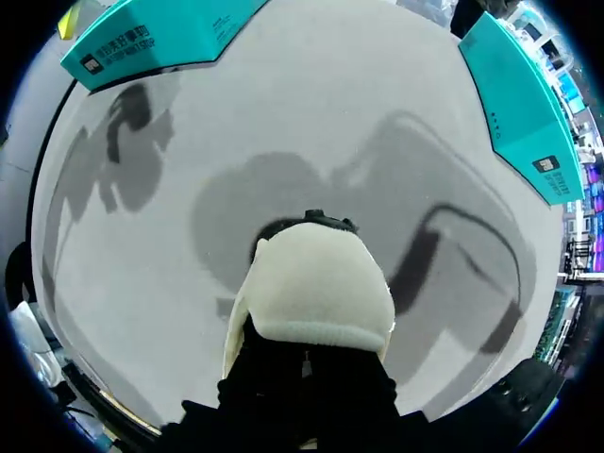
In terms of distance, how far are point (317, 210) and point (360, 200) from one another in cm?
4.0

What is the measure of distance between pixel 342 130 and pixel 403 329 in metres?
0.209

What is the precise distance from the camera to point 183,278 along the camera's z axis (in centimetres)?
15.4

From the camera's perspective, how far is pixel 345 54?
7.35 inches

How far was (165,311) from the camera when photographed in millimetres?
148

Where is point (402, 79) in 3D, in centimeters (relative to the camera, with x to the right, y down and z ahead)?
(12.2, -17.5, 18.9)

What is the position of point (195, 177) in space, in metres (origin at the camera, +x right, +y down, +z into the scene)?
(-0.103, -0.037, 0.164)

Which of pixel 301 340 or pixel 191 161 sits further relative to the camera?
pixel 191 161

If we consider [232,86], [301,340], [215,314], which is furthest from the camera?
[232,86]

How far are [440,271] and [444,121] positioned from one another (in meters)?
0.183

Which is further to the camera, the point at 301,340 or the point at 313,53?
the point at 313,53

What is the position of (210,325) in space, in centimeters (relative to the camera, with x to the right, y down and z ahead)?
(-8.9, 10.0, 15.2)

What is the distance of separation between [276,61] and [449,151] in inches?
9.05

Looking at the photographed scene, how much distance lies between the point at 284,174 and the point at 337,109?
0.087 meters

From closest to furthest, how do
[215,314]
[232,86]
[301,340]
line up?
[301,340], [215,314], [232,86]

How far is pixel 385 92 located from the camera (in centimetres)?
18.4

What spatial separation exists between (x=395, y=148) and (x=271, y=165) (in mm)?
123

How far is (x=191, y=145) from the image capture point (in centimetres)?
16.6

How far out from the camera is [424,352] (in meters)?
0.163

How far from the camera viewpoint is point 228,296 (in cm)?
15.6

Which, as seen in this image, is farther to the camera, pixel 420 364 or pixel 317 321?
pixel 420 364

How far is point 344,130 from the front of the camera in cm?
17.6

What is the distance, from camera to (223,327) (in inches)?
6.01
